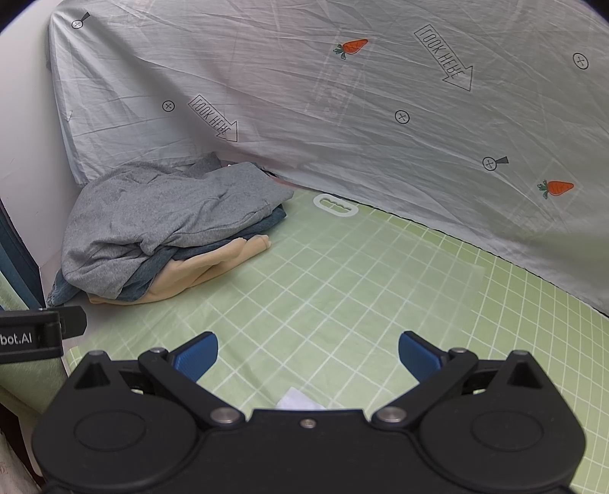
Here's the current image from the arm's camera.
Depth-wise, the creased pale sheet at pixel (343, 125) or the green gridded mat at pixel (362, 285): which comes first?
The green gridded mat.
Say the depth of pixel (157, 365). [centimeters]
7.4 cm.
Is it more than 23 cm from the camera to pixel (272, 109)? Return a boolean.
True
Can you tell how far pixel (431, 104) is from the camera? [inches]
17.0 in.
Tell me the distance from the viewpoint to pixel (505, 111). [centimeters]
35.1 cm.
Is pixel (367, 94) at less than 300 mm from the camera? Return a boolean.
False
